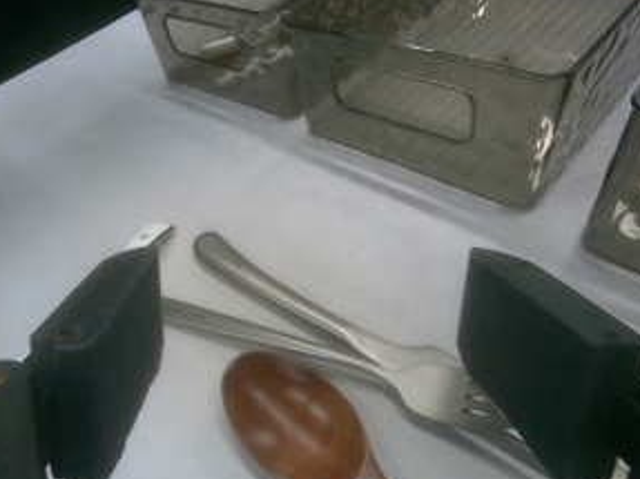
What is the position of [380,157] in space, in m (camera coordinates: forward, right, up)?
(0.296, 0.035, 0.049)

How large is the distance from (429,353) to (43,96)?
0.41 meters

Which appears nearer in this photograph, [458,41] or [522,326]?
[522,326]

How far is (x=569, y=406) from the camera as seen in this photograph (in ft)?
0.25

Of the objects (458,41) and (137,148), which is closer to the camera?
(137,148)

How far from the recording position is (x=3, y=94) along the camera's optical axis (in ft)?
1.44

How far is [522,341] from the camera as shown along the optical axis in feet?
0.28

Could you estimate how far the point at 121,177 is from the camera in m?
0.33

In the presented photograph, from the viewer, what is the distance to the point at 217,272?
256 millimetres

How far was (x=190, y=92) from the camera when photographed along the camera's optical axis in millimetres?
390

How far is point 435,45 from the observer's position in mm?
379

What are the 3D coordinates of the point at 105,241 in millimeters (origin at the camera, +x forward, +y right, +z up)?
(284, -131, -1)

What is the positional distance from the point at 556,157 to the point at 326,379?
0.15m

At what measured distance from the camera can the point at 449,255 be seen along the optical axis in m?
0.25

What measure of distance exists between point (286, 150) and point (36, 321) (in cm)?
18.2

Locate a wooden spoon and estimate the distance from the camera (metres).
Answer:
[297,417], 0.177 metres

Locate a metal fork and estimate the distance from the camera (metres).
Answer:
(398,364), 0.207 metres

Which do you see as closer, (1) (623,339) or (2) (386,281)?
(1) (623,339)

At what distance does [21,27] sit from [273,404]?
1.10 metres
